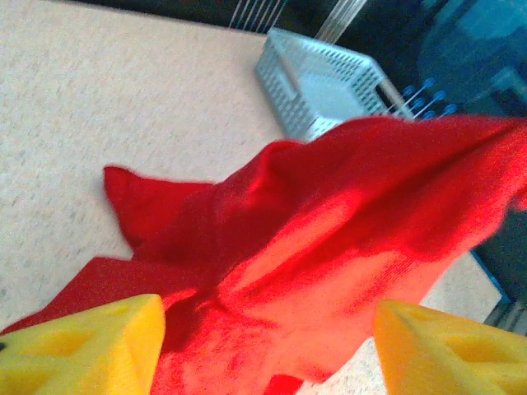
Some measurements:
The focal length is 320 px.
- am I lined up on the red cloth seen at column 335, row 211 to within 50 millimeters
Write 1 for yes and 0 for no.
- 1
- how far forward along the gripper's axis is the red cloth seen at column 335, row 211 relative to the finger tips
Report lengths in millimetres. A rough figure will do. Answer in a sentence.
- Ignoring sideways offset, the red cloth seen at column 335, row 211 is ahead of the fingertips along the gripper's axis by 31 millimeters.
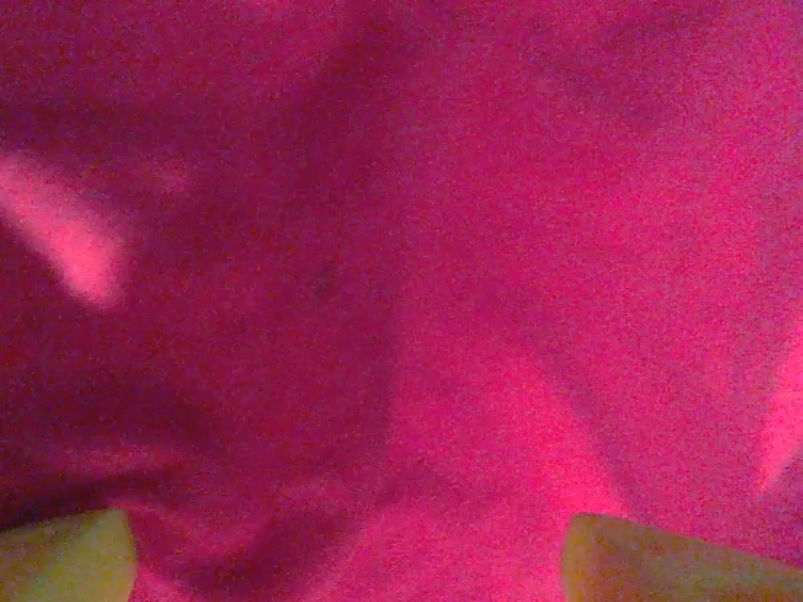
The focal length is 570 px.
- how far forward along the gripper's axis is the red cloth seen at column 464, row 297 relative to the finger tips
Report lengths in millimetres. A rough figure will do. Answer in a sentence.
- Ignoring sideways offset, the red cloth seen at column 464, row 297 is ahead of the fingertips along the gripper's axis by 36 millimeters.
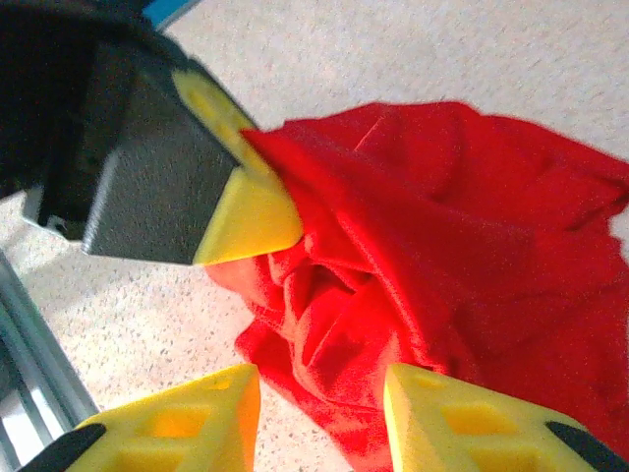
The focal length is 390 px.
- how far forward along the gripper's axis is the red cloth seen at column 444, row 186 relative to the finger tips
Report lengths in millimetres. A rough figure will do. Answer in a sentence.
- Ignoring sideways offset, the red cloth seen at column 444, row 186 is ahead of the fingertips along the gripper's axis by 213 millimeters.
